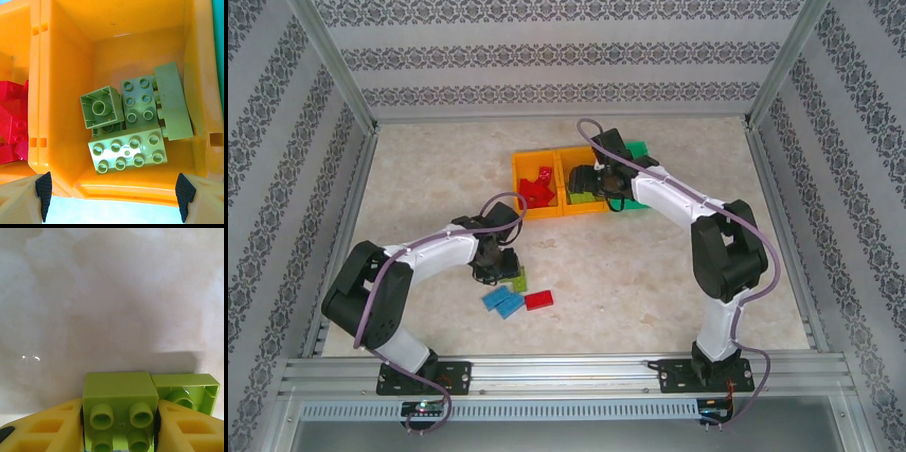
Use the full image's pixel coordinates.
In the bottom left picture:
Please verify whether the lens is less than 3 cm from the light green lego at pixel (119, 392).
no
What's the camera's distance to point (213, 364)? In centimeters, please. Digits only.
10
Estimate the camera's range to point (98, 431). In centimeters, please. Digits only.
8
Can you tell how far point (164, 326) is from the camera? In centimeters, please. Digits only.
9
The light green lego at pixel (119, 392) from point (213, 364), distance? In centimeters, please. Digits only.
6
What's the distance to point (170, 401) from the camera position? In centimeters, please. Digits only.
9
What distance is there between point (188, 414) and point (164, 326)? In centimeters, please. Digits only.
4
Guess how far point (41, 263) is from the lens. In centimeters, please. Digits only.
7
